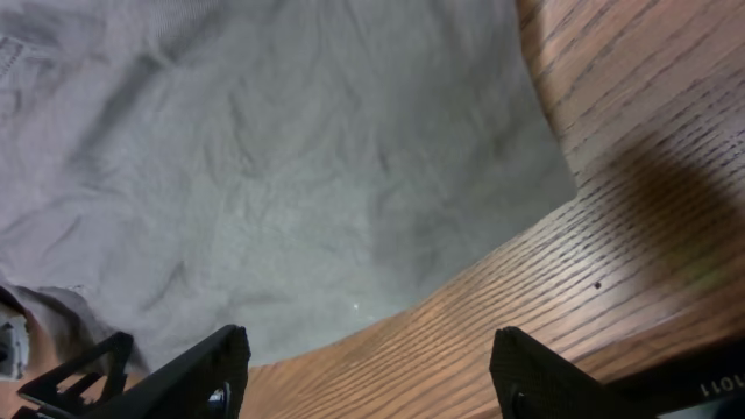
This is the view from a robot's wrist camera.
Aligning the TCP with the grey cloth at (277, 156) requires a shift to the left.
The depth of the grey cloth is 8 inches.
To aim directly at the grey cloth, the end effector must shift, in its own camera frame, up.
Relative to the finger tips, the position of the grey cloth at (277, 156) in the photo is higher.
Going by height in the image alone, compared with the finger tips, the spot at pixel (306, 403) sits lower.
